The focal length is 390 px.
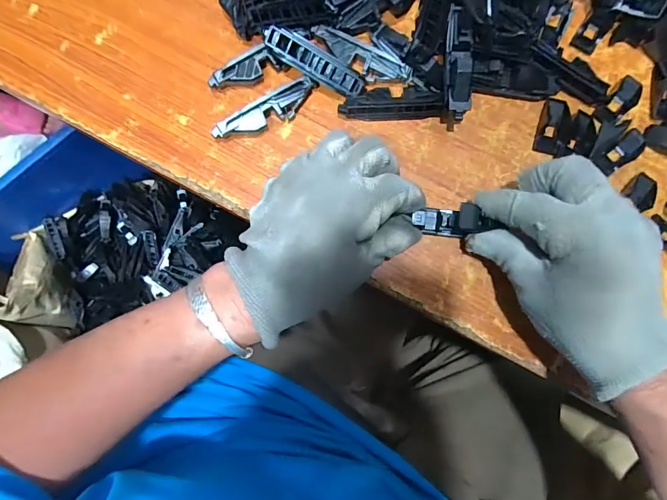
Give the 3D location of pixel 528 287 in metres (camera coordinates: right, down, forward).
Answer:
(0.118, 0.023, 0.232)

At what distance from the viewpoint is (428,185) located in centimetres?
29.1

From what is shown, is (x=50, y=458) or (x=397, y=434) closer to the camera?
(x=50, y=458)

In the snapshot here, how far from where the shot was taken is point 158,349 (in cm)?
23.2

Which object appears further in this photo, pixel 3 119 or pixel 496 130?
pixel 3 119

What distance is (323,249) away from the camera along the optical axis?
8.55 inches

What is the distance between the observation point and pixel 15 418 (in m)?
0.220

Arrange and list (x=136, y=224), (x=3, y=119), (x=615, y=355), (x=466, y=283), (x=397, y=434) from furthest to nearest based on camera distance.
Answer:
1. (x=3, y=119)
2. (x=136, y=224)
3. (x=397, y=434)
4. (x=466, y=283)
5. (x=615, y=355)

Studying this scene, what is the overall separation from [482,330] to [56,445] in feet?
0.909

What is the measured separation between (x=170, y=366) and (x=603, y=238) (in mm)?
250

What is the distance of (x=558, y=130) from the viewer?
0.291 m

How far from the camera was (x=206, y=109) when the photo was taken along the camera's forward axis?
0.962ft

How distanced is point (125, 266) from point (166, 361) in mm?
546

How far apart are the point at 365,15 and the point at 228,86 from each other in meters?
0.114

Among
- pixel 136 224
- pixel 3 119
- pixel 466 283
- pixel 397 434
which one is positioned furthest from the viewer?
pixel 3 119

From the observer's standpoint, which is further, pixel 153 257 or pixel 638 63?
pixel 153 257

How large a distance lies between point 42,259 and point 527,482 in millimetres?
783

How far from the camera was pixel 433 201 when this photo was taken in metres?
0.292

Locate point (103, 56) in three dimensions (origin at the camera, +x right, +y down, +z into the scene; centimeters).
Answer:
(-17.8, -14.9, 29.7)

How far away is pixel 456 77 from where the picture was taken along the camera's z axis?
266 millimetres

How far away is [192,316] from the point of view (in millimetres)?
232

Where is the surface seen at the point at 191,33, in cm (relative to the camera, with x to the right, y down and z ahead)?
(-11.0, -16.8, 29.9)

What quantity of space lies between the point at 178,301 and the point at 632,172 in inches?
13.29
